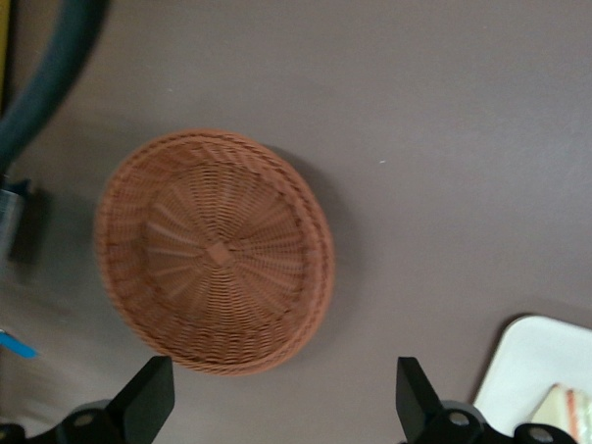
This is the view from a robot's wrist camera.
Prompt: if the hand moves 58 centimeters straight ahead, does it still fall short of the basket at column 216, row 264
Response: No

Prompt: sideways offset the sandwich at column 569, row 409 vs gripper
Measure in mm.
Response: Right 310 millimeters

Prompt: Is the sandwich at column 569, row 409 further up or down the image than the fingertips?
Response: Down

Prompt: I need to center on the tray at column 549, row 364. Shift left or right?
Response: Right

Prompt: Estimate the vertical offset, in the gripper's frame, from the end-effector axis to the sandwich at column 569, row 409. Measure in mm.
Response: Down 189 millimeters

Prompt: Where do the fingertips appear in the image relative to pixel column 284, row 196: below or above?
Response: Below

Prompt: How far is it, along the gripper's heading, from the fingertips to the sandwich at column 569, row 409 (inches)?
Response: Around 9.8 inches

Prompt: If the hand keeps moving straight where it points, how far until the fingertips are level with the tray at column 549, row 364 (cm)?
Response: Around 25.7 centimeters

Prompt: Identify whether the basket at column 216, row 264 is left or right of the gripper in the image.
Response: Left

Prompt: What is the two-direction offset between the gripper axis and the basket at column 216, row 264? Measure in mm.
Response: Left 112 millimeters; down 30 millimeters

